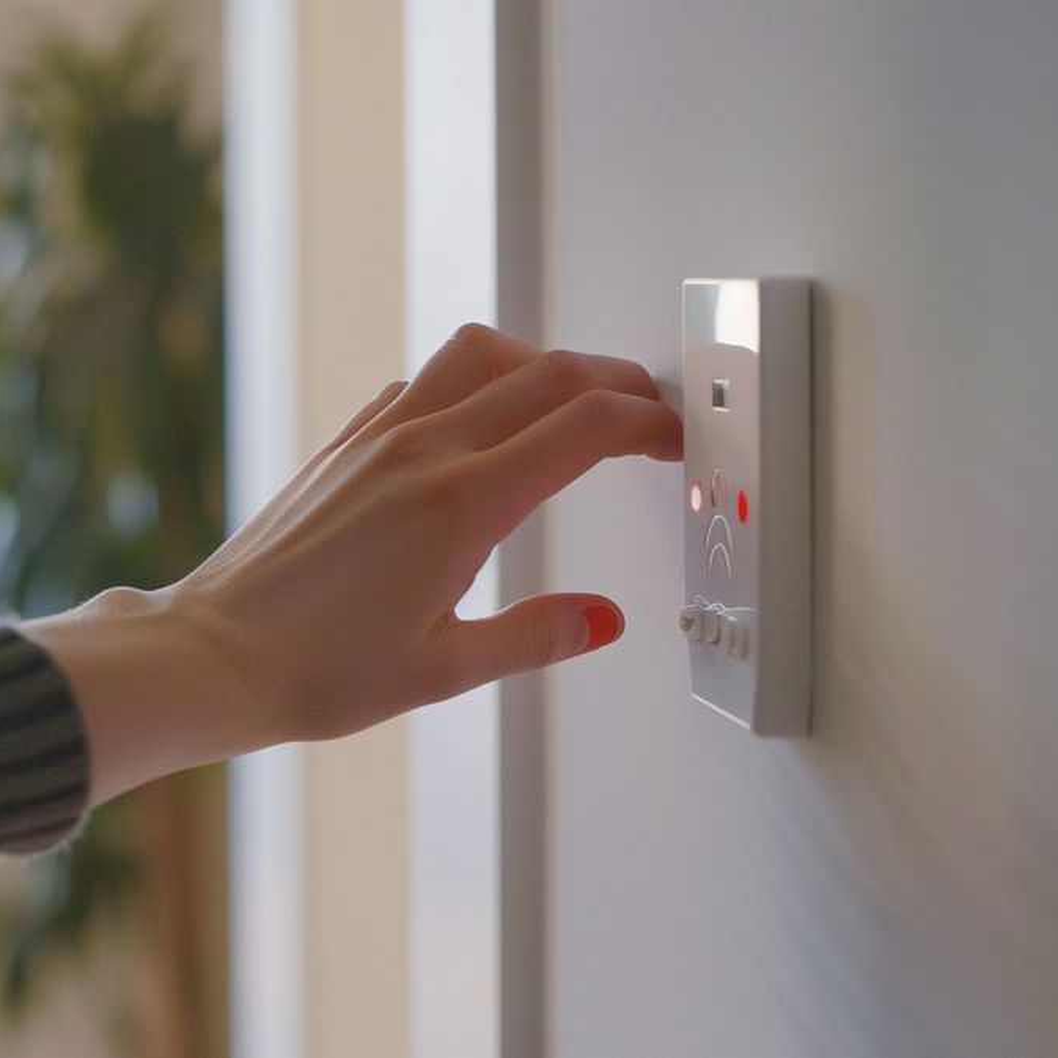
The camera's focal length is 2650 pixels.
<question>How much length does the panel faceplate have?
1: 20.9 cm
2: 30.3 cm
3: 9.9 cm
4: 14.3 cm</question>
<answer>4</answer>
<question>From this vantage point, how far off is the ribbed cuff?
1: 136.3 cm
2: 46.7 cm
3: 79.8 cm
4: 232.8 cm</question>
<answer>3</answer>
